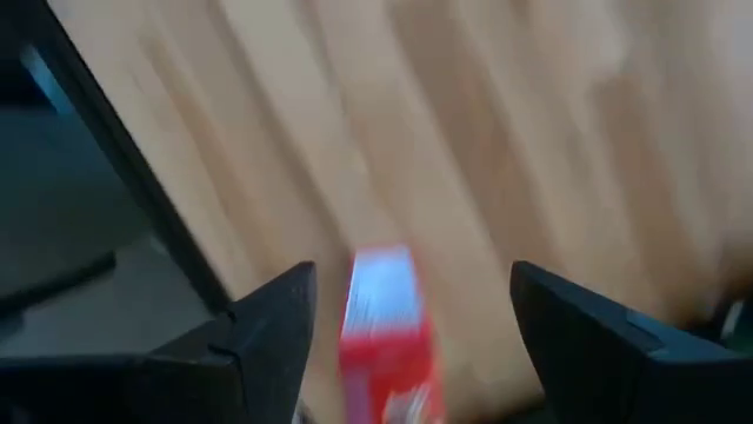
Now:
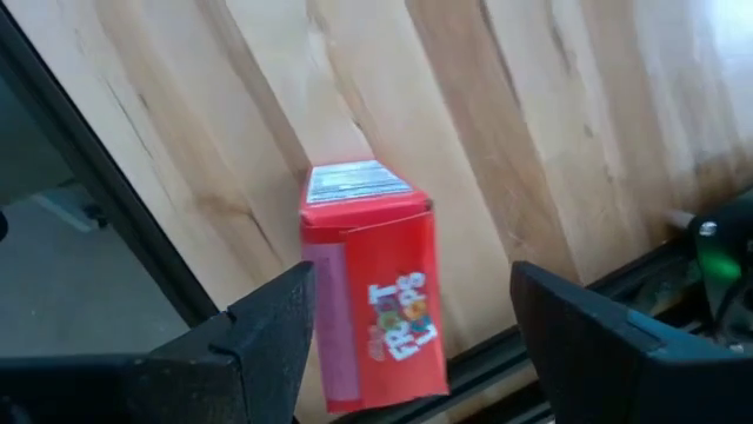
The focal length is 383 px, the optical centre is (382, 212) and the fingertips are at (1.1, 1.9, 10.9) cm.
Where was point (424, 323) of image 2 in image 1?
[430, 420]
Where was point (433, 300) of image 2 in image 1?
[437, 401]
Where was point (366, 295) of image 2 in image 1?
[382, 401]
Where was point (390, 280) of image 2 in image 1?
[404, 389]
